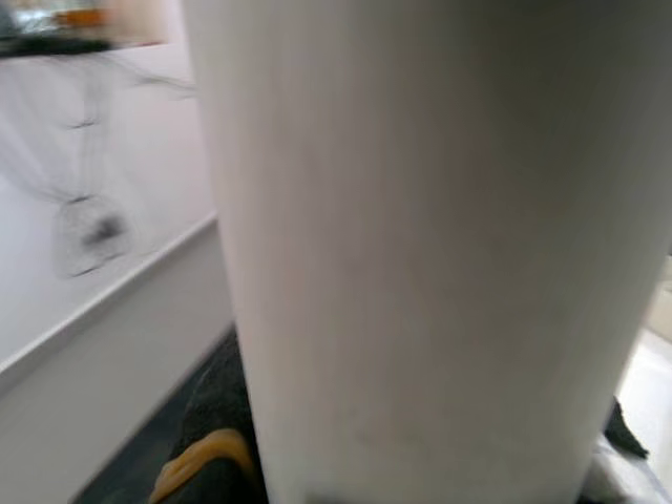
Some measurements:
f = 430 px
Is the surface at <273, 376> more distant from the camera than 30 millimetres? Yes.
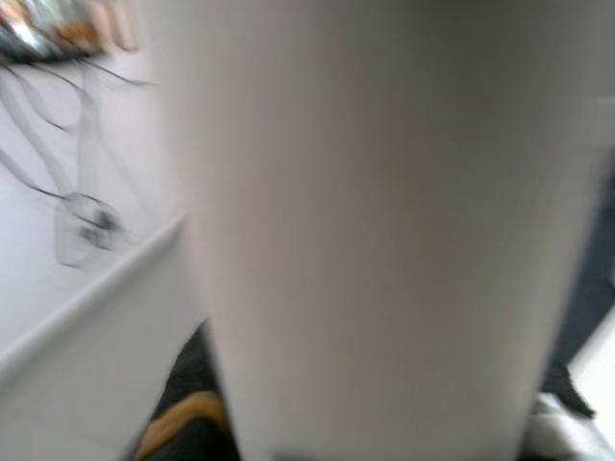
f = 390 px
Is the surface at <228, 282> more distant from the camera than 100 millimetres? No.
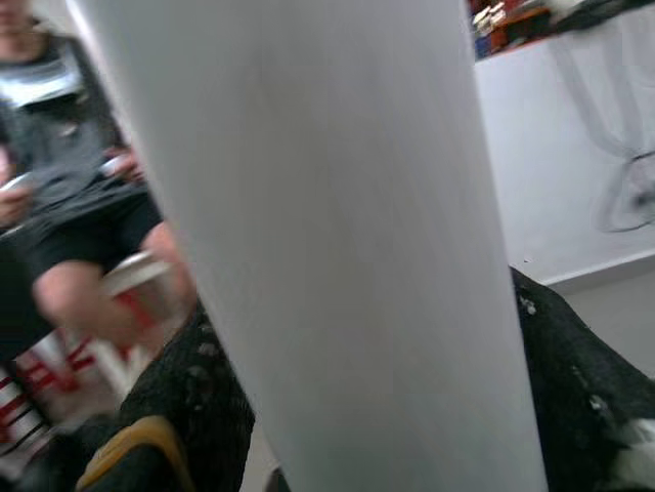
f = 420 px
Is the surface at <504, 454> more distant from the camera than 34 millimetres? Yes.
